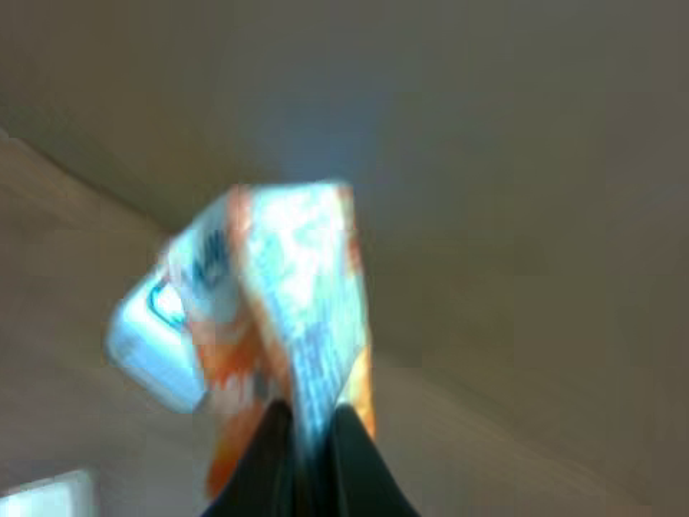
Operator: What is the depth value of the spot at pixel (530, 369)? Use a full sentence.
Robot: From where the picture was taken, the spot at pixel (530, 369) is about 45 cm away.
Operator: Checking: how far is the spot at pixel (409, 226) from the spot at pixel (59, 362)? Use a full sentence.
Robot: A straight line from the spot at pixel (409, 226) to the spot at pixel (59, 362) would be 31 cm long.
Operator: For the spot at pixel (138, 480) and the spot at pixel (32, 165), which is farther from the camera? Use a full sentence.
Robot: Between the spot at pixel (32, 165) and the spot at pixel (138, 480), the one that lies farther from the camera is the spot at pixel (32, 165).
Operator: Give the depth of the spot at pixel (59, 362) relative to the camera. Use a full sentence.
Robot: The distance between the lens and the spot at pixel (59, 362) is 37 cm.
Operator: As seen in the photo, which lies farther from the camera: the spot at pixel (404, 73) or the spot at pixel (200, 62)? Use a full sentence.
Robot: Of the two, the spot at pixel (404, 73) and the spot at pixel (200, 62), the farther is the spot at pixel (200, 62).
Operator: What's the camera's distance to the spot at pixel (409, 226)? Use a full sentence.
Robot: Seen from the camera, the spot at pixel (409, 226) lies at a depth of 38 cm.
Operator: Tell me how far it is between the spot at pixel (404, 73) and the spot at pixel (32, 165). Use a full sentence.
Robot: The estimated distance from the spot at pixel (32, 165) to the spot at pixel (404, 73) is 41 cm.
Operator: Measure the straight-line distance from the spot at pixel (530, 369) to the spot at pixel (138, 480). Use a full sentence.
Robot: The spot at pixel (530, 369) and the spot at pixel (138, 480) are 35 cm apart.
